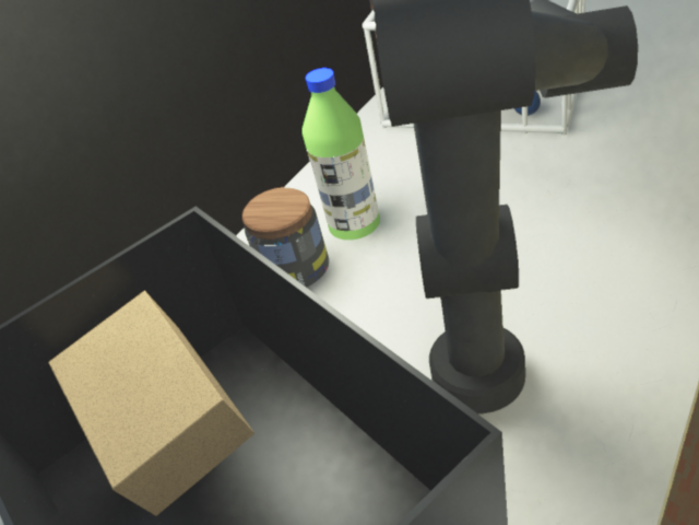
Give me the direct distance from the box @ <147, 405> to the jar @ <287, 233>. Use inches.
11.0 inches

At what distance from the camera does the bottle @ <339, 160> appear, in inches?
30.0 inches

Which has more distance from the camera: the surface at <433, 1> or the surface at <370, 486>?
The surface at <370, 486>

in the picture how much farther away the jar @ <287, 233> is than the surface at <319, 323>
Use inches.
7.3 inches

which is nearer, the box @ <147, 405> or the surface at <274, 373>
The box @ <147, 405>

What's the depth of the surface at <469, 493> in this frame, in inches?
16.4 inches

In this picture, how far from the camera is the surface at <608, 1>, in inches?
47.2 inches

